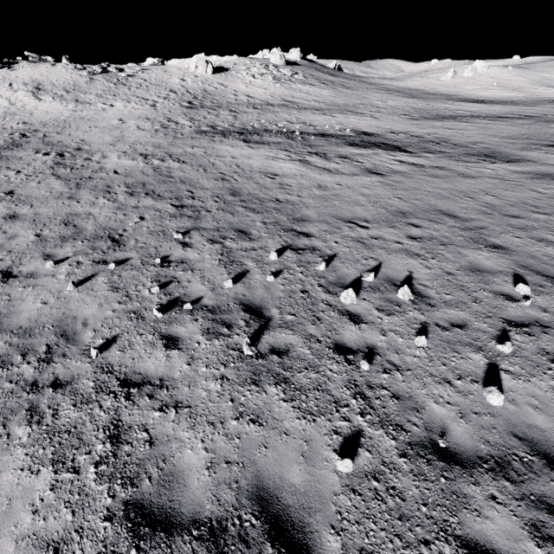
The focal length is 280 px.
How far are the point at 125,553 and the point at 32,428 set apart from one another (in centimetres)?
260

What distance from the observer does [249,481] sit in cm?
389

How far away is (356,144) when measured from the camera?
2117cm

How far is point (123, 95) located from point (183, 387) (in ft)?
143

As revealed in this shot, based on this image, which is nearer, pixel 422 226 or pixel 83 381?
pixel 83 381

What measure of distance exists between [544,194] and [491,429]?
44.9ft

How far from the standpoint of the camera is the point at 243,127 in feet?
87.5

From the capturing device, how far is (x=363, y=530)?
3.47m

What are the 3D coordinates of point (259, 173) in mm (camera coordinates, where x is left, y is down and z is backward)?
(977, -5695, -15250)

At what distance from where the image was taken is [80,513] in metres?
3.62

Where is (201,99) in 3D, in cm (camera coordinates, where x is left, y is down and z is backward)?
(1017, -2388, -3719)

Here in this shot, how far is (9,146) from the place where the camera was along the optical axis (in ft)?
63.5

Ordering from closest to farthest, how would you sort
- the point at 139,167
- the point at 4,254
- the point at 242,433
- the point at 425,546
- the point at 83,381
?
the point at 425,546, the point at 242,433, the point at 83,381, the point at 4,254, the point at 139,167

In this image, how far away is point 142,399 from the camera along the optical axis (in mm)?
4867

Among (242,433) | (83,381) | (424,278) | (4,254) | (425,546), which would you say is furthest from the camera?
(4,254)

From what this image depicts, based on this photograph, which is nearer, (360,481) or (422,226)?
(360,481)

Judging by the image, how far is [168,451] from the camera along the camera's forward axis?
4.21m

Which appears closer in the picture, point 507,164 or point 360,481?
point 360,481

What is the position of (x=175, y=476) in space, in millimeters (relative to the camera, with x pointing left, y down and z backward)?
(1449, 2843, -3947)

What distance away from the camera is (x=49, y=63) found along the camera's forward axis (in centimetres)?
4116

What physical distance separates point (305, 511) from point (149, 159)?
19.0m

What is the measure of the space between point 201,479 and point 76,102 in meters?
43.3

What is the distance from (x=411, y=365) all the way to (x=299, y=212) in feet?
24.4
